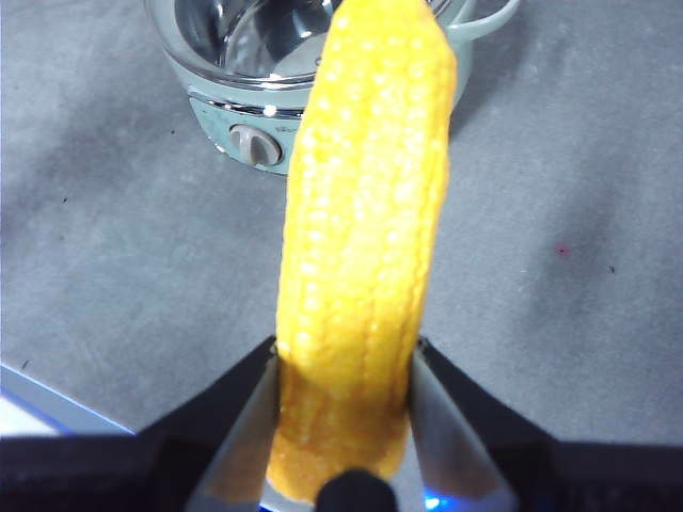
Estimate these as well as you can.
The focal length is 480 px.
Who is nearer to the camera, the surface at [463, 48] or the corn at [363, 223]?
The corn at [363, 223] is closest.
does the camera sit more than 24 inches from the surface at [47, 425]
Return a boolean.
False
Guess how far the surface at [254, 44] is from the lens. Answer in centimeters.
I'd say 43.3 centimeters.
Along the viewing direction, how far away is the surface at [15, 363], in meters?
I'd say 0.410 meters.
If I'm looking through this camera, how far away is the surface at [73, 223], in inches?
Depth: 17.8 inches.
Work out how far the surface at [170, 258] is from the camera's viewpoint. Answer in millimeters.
Approximately 423 millimeters.
